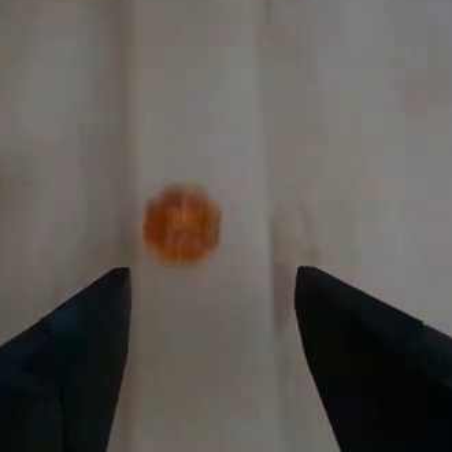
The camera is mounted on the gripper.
The real width of the small orange pumpkin trinket is roughly 1 in.
The small orange pumpkin trinket is at a depth of 5 in.
